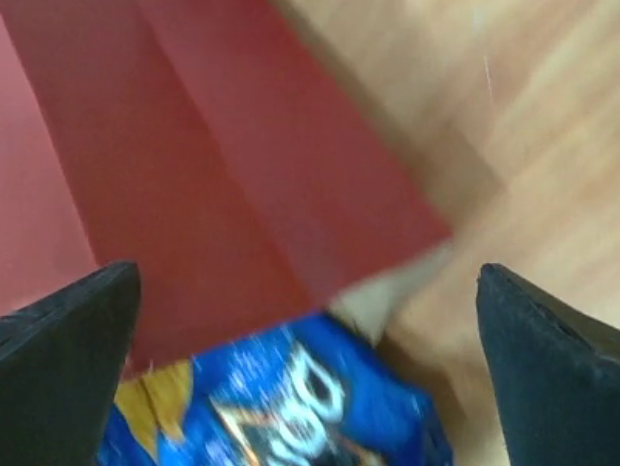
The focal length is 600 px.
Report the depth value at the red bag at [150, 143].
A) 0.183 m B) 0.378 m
A
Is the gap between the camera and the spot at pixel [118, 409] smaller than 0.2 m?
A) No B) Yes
A
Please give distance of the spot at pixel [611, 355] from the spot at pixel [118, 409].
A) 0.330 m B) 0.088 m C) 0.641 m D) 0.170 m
A
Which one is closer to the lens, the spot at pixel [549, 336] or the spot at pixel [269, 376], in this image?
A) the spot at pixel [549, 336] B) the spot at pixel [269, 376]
A
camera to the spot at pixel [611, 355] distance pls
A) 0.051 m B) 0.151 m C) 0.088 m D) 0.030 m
C
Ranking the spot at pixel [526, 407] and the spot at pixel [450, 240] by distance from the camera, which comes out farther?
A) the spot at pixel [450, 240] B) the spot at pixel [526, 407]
A
